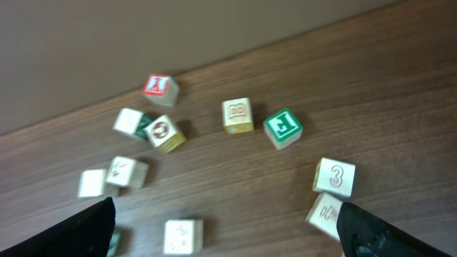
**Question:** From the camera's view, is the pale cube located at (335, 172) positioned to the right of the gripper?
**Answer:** Yes

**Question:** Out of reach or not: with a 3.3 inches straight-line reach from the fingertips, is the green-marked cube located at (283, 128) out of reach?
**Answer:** Yes

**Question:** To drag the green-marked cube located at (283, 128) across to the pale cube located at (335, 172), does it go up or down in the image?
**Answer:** Down

